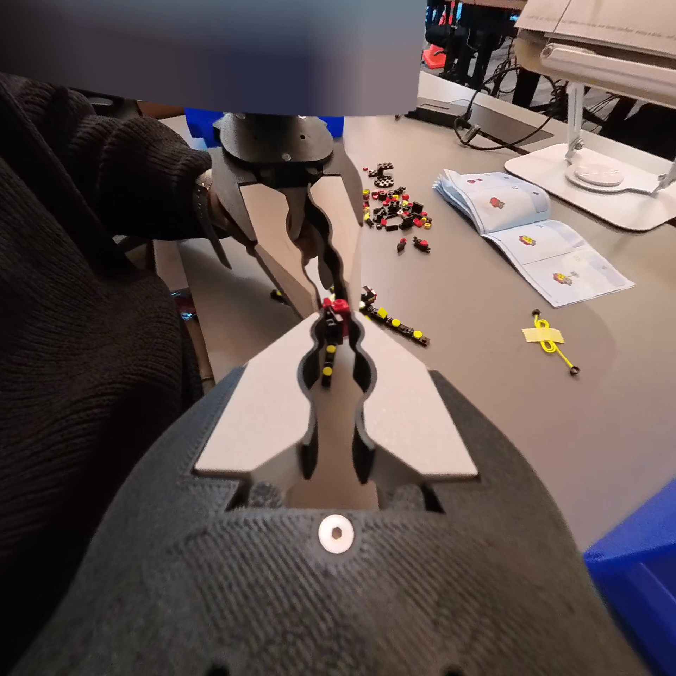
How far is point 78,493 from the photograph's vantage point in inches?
6.01

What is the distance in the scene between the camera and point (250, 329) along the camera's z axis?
292 millimetres

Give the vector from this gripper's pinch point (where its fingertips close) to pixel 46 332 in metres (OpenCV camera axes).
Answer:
(-0.179, 0.011, 0.022)

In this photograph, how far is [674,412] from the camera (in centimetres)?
22.7

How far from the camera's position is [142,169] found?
25.7 cm

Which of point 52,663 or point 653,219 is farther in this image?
point 653,219

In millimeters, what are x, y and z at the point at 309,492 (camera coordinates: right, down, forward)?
(-20, 111, 203)

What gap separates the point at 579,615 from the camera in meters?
0.044

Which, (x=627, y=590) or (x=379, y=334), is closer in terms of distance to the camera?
(x=379, y=334)

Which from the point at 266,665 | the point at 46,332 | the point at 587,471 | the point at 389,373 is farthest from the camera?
the point at 587,471

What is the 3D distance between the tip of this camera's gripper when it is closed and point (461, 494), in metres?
0.107

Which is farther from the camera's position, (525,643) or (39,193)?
(39,193)

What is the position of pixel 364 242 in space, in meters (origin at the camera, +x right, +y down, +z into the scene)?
(0.034, -0.124, 0.369)

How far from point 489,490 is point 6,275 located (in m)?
0.255

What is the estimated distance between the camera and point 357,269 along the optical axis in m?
0.170

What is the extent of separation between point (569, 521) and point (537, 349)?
139 mm

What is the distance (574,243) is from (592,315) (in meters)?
0.112

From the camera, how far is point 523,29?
1.214ft

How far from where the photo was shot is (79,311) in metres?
0.200

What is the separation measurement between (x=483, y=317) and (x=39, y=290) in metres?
0.356

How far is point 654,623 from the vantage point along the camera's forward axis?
0.418 feet

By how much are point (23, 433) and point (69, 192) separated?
193 millimetres

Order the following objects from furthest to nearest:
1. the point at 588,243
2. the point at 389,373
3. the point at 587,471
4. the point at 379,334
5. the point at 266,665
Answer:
the point at 588,243 → the point at 587,471 → the point at 379,334 → the point at 389,373 → the point at 266,665

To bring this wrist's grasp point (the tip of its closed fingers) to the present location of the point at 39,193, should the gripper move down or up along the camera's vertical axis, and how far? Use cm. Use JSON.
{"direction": "up", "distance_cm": 9.5}

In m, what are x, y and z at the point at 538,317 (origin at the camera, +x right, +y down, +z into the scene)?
(0.204, -0.021, 0.288)

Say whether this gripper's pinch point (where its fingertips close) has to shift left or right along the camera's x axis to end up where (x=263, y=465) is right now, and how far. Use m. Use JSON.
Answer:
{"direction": "left", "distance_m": 0.017}

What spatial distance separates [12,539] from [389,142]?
671mm
